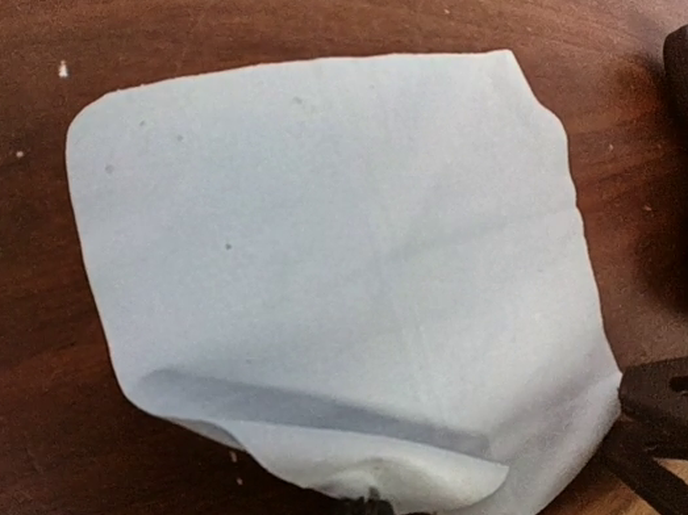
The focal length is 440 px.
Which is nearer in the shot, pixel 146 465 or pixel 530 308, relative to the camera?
pixel 146 465

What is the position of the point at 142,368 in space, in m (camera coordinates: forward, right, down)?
(0.080, -0.040, 0.022)

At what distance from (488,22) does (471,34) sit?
11 mm

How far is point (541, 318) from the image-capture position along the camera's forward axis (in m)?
0.117

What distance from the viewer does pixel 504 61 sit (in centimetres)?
12.6

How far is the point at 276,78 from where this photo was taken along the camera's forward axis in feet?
0.323

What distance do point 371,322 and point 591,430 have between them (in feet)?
0.279

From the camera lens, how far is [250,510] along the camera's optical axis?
3.30 inches

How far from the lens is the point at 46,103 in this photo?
0.260 feet

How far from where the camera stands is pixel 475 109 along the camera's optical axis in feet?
0.388

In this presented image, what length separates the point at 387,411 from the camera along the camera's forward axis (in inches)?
3.84

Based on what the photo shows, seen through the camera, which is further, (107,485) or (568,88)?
(568,88)

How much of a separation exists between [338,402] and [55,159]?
0.081m

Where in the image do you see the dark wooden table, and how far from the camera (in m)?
(4, 358), 0.070 m

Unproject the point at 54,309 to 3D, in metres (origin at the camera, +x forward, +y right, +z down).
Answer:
(0.076, -0.058, 0.009)

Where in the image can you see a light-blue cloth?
(333,252)

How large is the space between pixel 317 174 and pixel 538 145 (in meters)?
0.073

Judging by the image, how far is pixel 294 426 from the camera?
3.47 inches

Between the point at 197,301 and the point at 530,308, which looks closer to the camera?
the point at 197,301
